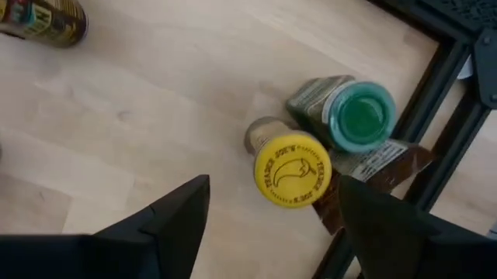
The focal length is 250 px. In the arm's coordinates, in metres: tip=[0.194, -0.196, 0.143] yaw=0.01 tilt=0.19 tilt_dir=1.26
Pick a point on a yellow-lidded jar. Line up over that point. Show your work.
Yellow-lidded jar: pixel (292, 169)
Spot straight below the gripper: (262, 158)
Offset right in the image ≈ 0.018 m
Offset up in the image ≈ -0.006 m
Image right, in the arm's axes = (cos(yaw), sin(yaw)) = (cos(0.01), sin(0.01)) = (1.000, 0.010)
Image up, in the arm's axes = (-sin(yaw), cos(yaw)) = (-0.010, 1.000)
Move = offset right * image right + offset up * image up = 0.018 * (1.000, 0.010) + (-0.006) * (-0.010, 1.000) = (0.018, -0.006) m
New position = tip + move = (0.194, -0.196) + (0.018, -0.006) = (0.212, -0.202) m
Distance to move = sqrt(0.018^2 + (-0.006)^2) = 0.019 m
Lined up before the move (within 0.02 m)? 0.019 < 0.02, so yes
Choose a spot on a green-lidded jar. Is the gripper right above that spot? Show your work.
Green-lidded jar: pixel (359, 116)
Spot straight below the gripper: (262, 158)
Offset right in the image ≈ 0.060 m
Offset up in the image ≈ 0.026 m
Image right, in the arm's axes = (cos(yaw), sin(yaw)) = (cos(0.01), sin(0.01)) = (1.000, 0.010)
Image up, in the arm's axes = (-sin(yaw), cos(yaw)) = (-0.010, 1.000)
Move = offset right * image right + offset up * image up = 0.060 * (1.000, 0.010) + 0.026 * (-0.010, 1.000) = (0.060, 0.027) m
New position = tip + move = (0.194, -0.196) + (0.060, 0.027) = (0.254, -0.169) m
Distance to move = sqrt(0.060^2 + 0.027^2) = 0.066 m
Lined up (within 0.02 m)? 0.066 >= 0.02, so no
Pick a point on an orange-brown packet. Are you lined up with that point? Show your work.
Orange-brown packet: pixel (380, 160)
Spot straight below the gripper: (262, 158)
Offset right in the image ≈ 0.080 m
Offset up in the image ≈ -0.004 m
Image right, in the arm's axes = (cos(yaw), sin(yaw)) = (cos(0.01), sin(0.01)) = (1.000, 0.010)
Image up, in the arm's axes = (-sin(yaw), cos(yaw)) = (-0.010, 1.000)
Move = offset right * image right + offset up * image up = 0.080 * (1.000, 0.010) + (-0.004) * (-0.010, 1.000) = (0.080, -0.003) m
New position = tip + move = (0.194, -0.196) + (0.080, -0.003) = (0.274, -0.199) m
Distance to move = sqrt(0.080^2 + (-0.003)^2) = 0.080 m
Lined up (within 0.02 m)? 0.080 >= 0.02, so no
